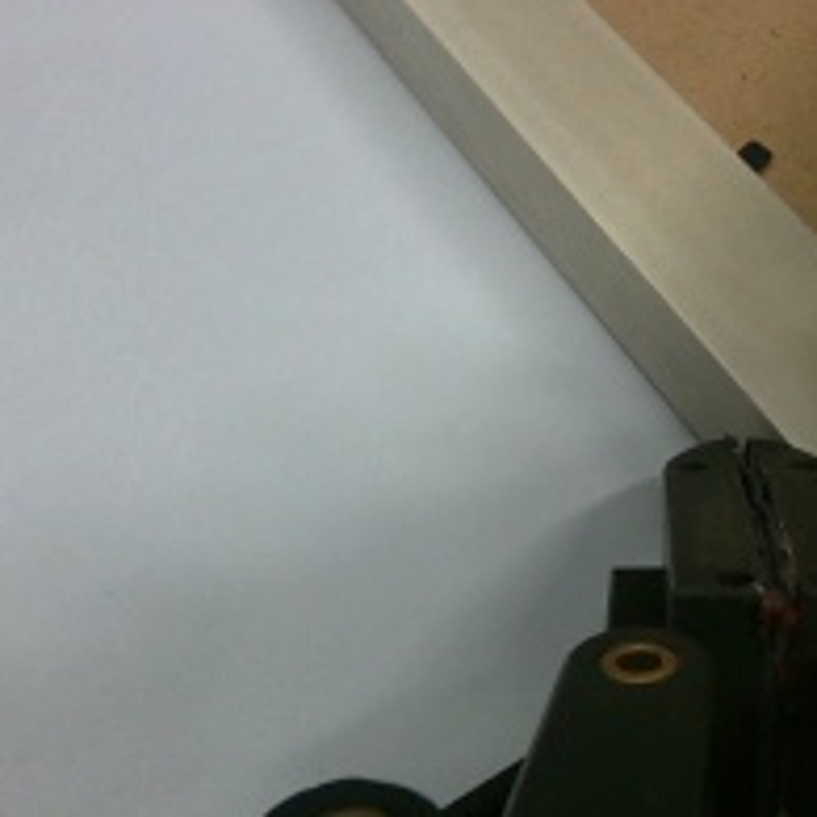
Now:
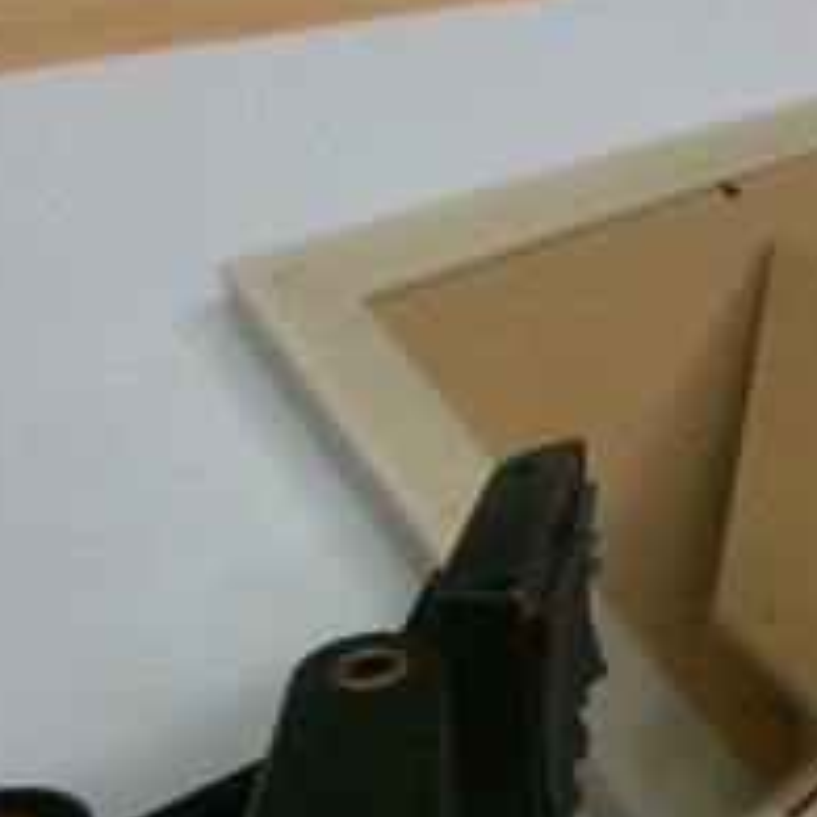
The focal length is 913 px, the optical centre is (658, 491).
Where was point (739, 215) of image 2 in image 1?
out of view
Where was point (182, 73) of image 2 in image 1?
out of view
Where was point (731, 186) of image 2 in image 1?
out of view
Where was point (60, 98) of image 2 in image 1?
out of view
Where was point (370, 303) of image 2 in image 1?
out of view
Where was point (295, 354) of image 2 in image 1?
out of view
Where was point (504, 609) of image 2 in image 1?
on the gripper
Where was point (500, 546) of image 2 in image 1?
on the gripper
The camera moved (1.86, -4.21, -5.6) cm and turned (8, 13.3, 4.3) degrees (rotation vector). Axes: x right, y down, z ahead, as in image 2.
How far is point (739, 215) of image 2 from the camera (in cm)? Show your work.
Same point in image 1: out of view, so can't triangulate
Depth by eye ≈ 27.9 cm
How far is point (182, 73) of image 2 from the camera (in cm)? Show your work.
Same point in image 1: out of view, so can't triangulate
Depth by eye ≈ 28.9 cm
